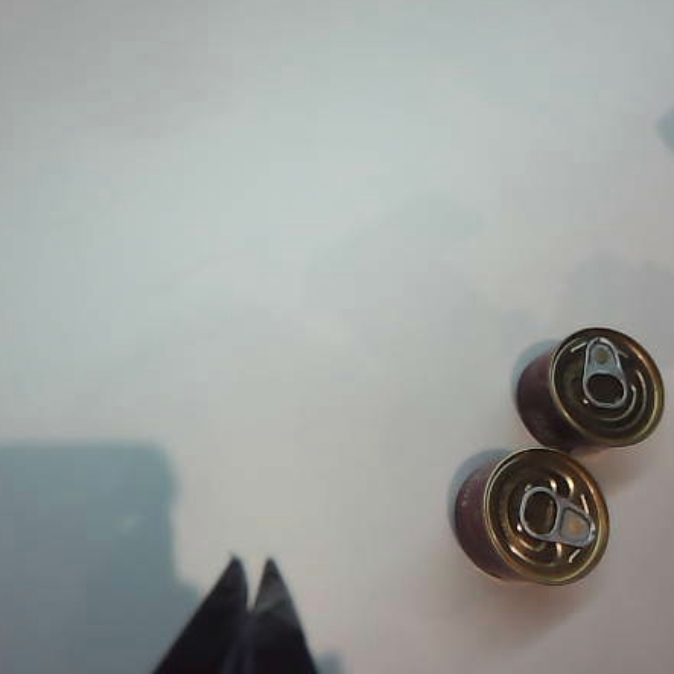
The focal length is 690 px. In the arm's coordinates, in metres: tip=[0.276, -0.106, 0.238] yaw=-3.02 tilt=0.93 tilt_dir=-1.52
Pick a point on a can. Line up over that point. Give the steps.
Can: at (530, 510)
Going straight down, the gripper lands at: (239, 609)
Offset right in the image ≈ 0.115 m
Offset up in the image ≈ 0.039 m
Image right, in the arm's axes = (cos(yaw), sin(yaw)) = (cos(-3.02), sin(-3.02)) = (-0.993, -0.121)
Image up, in the arm's axes = (-sin(yaw), cos(yaw)) = (0.121, -0.993)
Move = offset right × image right + offset up × image up = 0.115 × (-0.993, -0.121) + 0.039 × (0.121, -0.993) = (-0.109, -0.053) m
New position = tip + move = (0.276, -0.106) + (-0.109, -0.053) = (0.167, -0.159) m
Length of the move = √((-0.109)² + (-0.053)²) = 0.121 m
Lined up before the move (within 0.02 m)? 0.121 ≥ 0.02, so no
